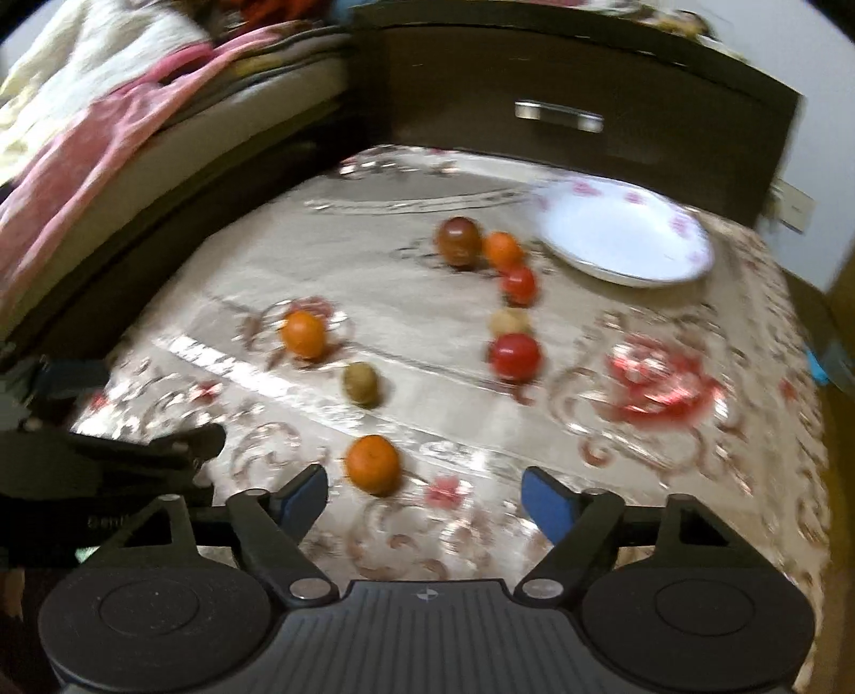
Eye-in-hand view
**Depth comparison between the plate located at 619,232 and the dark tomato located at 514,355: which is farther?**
The plate

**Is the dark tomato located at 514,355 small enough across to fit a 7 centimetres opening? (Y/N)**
Y

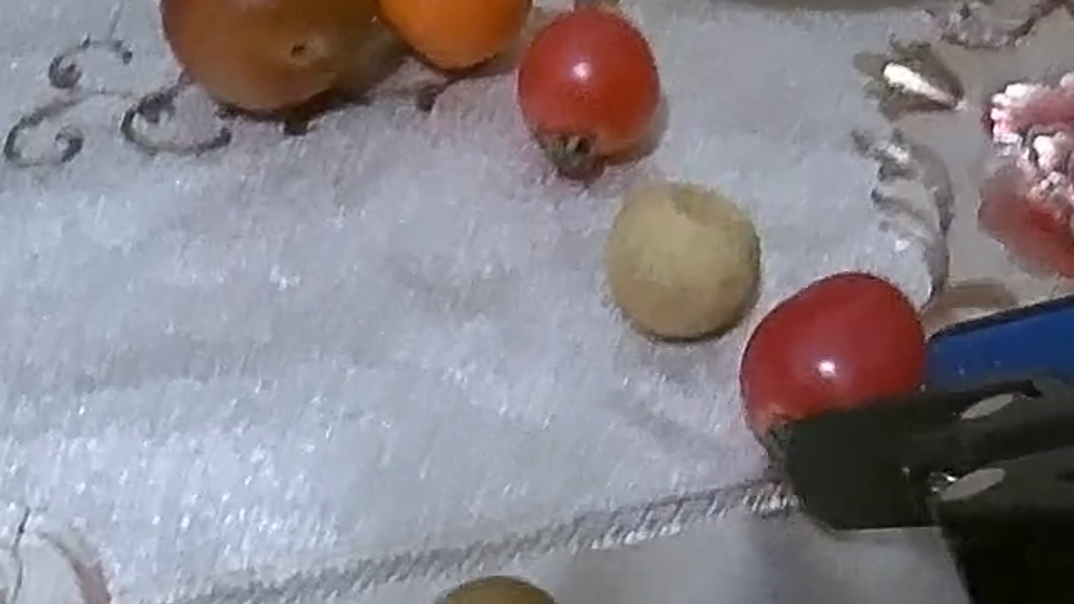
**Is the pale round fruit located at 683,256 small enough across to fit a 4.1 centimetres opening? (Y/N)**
Y

